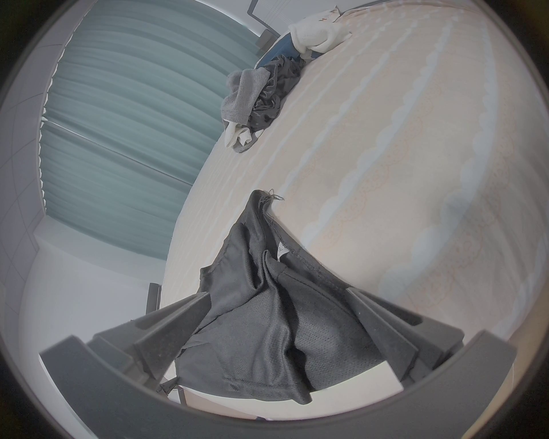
In the depth comparison of the spot at pixel <185, 174> and the spot at pixel <364, 244>, the closer one is the spot at pixel <364, 244>.
The camera is separated from the spot at pixel <263, 126> by 306 mm.
The spot at pixel <364, 244> lies at a distance from the spot at pixel <185, 174> of about 1856 mm.
Along the camera's viewing axis, the spot at pixel <356, 264> is 92 mm out.
The depth of the spot at pixel <216, 187> is 457 mm.
Relative to the camera, the spot at pixel <192, 266> sits at a depth of 393 mm.
